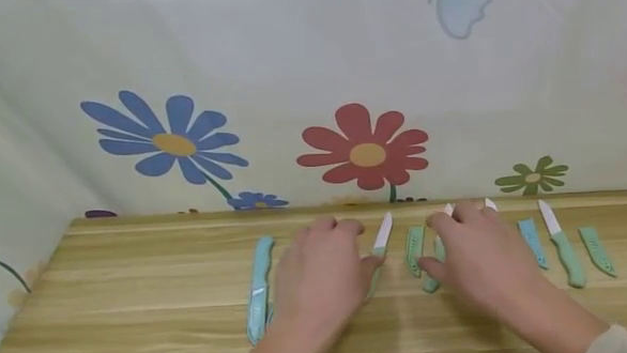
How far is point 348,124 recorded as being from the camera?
1.891 ft

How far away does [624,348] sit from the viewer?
34.2 cm

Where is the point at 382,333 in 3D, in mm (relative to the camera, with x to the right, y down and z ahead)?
(71, 187, 550)

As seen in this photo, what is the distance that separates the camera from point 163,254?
0.703 m

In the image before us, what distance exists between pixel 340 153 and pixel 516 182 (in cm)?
22.9

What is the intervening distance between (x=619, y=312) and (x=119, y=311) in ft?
1.839

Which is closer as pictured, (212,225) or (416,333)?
(416,333)

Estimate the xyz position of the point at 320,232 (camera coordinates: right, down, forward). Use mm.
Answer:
(7, 57, 491)

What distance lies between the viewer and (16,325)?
67.6 cm

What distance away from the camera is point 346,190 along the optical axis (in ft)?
2.216

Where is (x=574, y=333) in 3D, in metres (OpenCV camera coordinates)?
(0.202, 0.136, 0.371)

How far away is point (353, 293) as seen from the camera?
1.473 feet

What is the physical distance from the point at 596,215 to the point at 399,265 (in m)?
0.259

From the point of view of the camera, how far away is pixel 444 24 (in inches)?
18.42

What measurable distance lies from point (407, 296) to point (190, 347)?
0.235 metres

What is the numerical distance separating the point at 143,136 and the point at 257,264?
19.4 cm

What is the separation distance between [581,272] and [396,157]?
0.858ft

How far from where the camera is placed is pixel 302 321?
0.422 m

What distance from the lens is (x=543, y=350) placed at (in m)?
0.383
